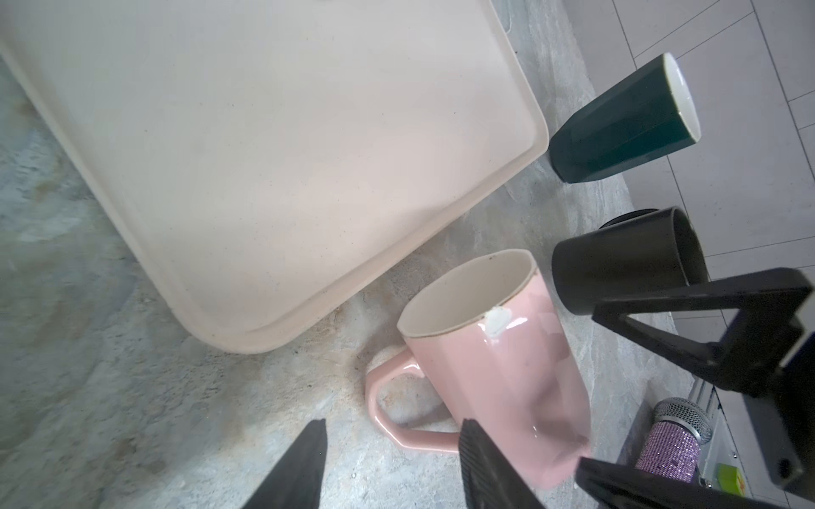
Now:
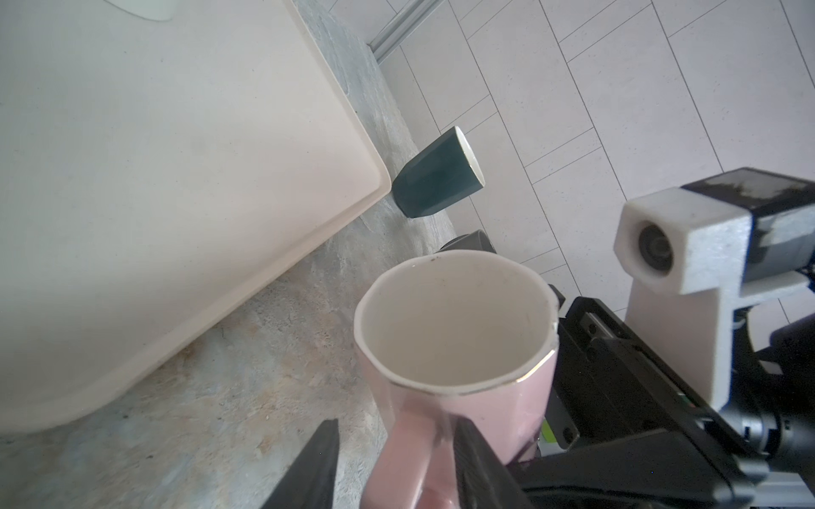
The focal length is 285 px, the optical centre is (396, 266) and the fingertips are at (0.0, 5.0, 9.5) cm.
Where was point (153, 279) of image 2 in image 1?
[319, 246]
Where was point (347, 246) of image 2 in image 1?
[485, 218]
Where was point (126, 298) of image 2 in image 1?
[301, 261]
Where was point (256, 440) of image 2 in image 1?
[382, 394]
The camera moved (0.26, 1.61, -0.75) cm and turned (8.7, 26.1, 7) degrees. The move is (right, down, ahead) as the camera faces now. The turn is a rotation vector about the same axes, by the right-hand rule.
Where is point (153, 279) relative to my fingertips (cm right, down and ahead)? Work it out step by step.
Match in image 1: (319, 246)
Lens distortion: small, but non-square pixels can throw off triangulation
Depth ≈ 13.4 cm
Right of the camera = (x − centre x) × depth ÷ focal length = (153 − 396) × 13.4 ÷ 285 = -11.4 cm
Down from the camera = (y − centre y) × depth ÷ focal length = (279 − 266) × 13.4 ÷ 285 = 0.6 cm
From the fingertips = (right, down, depth) − fingertips = (-11.4, 0.6, 13.4) − (0.0, 5.0, 9.5) = (-11.4, -4.4, 3.9) cm
Between the fingers? no
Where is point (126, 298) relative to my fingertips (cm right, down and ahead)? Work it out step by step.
Match in image 1: (301, 261)
Lens distortion: small
Without the rotation = (301, 261) rotated by (-8.7, -26.1, -7) degrees = (116, 337)
Disparity in y = 337 − 298 = 39 px
Pixels from centre = 337 − 266 = 71 px
Depth = (focal length × move down − pixels from centre × move ahead) ÷ disparity = (285 × 1.61 − 71 × (-0.75)) ÷ 39 = (458.85 − (-53.25)) ÷ 39 = 512.1 ÷ 39 = 13.1 cm
Right of the camera ≈ -12.4 cm
Down from the camera ≈ 1.3 cm
From the fingertips = (right, down, depth) − fingertips = (-12.4, 1.3, 13.1) − (0.0, 5.0, 9.5) = (-12.4, -3.7, 3.6) cm
Between the fingers? no
